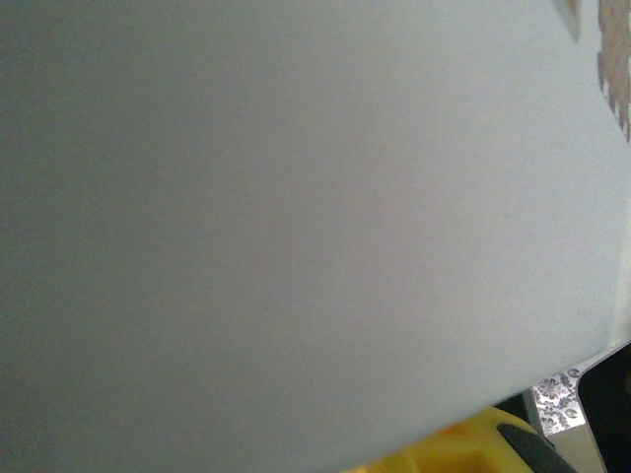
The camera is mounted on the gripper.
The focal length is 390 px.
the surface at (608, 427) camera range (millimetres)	108
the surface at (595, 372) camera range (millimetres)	115
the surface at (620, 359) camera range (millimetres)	111
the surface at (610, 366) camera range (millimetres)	112
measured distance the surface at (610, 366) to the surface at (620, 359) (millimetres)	3
